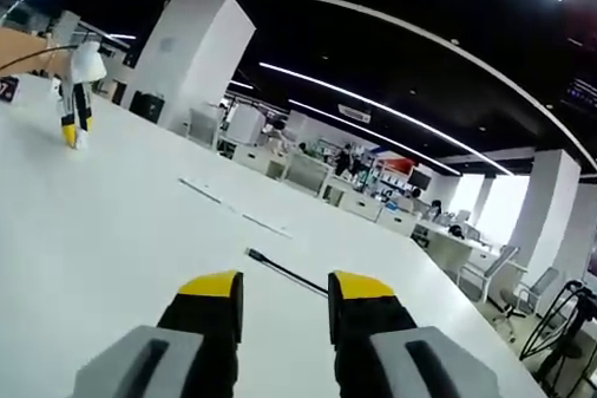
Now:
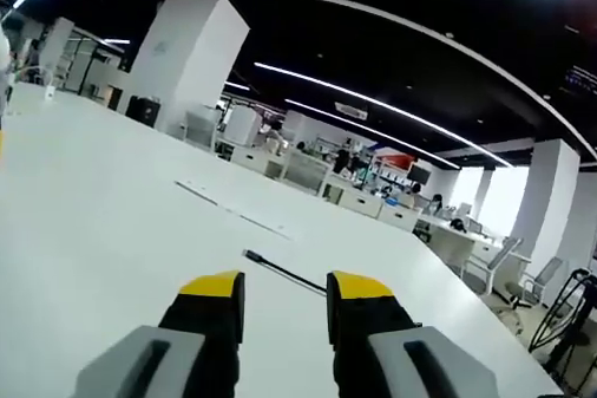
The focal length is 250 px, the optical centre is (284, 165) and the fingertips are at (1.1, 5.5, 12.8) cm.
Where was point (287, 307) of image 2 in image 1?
[288, 306]
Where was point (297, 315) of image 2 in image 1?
[297, 315]
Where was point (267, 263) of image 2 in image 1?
[269, 262]
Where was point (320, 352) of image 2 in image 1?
[320, 352]
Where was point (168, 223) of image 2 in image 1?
[172, 221]
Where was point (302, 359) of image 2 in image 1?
[302, 359]
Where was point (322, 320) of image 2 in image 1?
[323, 320]
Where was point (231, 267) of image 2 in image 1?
[230, 266]
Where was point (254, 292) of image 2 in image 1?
[253, 292]
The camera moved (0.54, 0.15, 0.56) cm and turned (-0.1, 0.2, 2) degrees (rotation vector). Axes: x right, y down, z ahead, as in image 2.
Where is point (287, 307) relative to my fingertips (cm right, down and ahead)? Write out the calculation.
In image 1: (288, 306)
Lens distortion: too large to triangulate
Depth by eye ≈ 24.0 cm
Right of the camera ≈ 0.3 cm
Down from the camera ≈ 15.4 cm
From the fingertips = (right, down, depth) - fingertips = (0.3, 15.4, 24.0) - (1.1, 5.5, 12.8) = (-0.8, 9.9, 11.2) cm
Between the fingers? no
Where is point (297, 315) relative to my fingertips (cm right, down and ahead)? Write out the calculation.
In image 1: (297, 315)
Lens distortion: too large to triangulate
Depth by eye ≈ 22.9 cm
Right of the camera ≈ 1.4 cm
Down from the camera ≈ 15.8 cm
From the fingertips = (right, down, depth) - fingertips = (1.4, 15.8, 22.9) - (1.1, 5.5, 12.8) = (0.3, 10.3, 10.1) cm
Between the fingers? no
